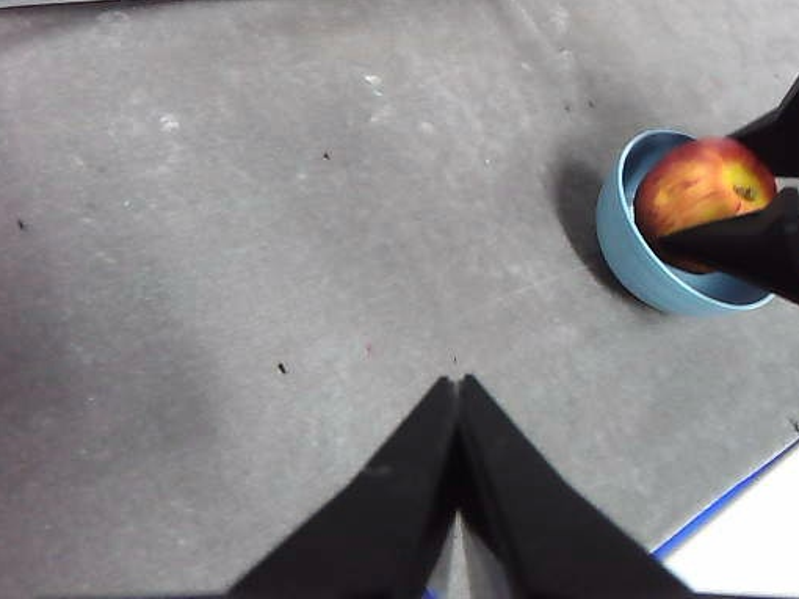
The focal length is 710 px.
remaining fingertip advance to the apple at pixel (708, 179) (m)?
0.271

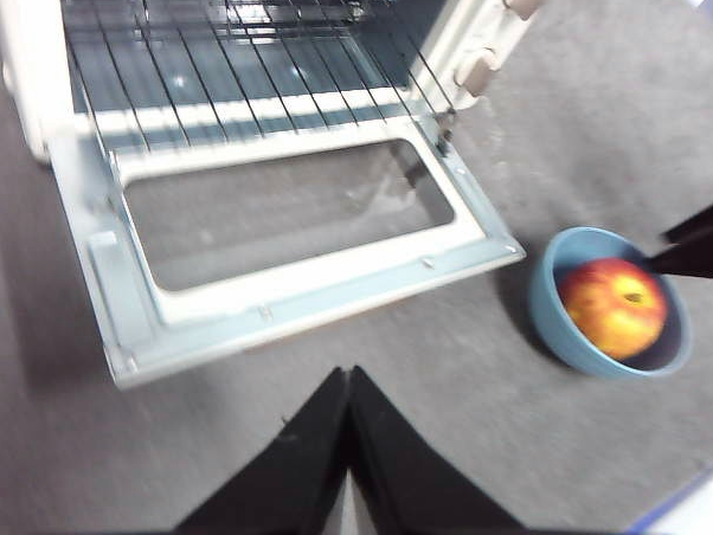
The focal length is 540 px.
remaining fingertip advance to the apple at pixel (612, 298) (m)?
0.245

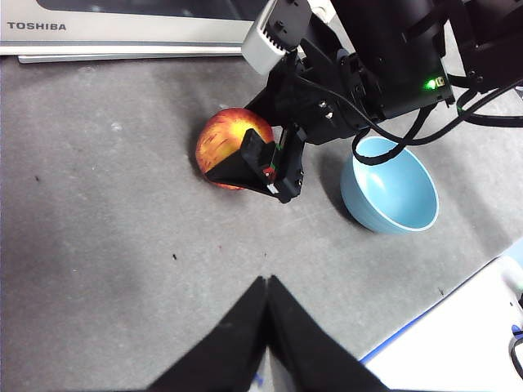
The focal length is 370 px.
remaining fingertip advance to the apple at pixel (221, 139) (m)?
0.217

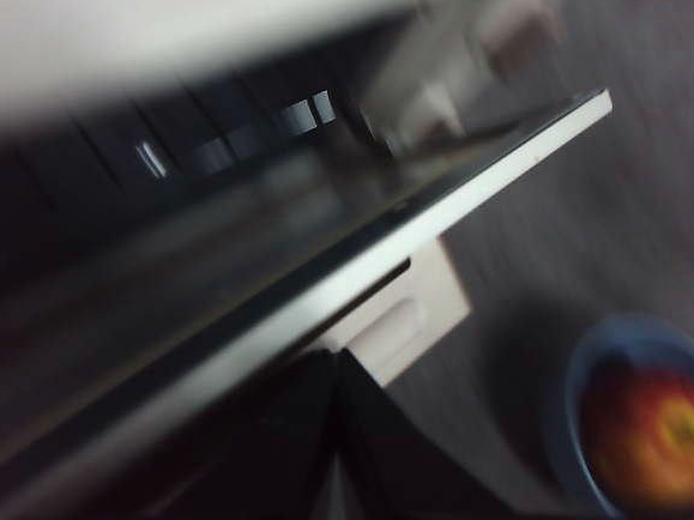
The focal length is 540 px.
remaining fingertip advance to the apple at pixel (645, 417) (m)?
0.129

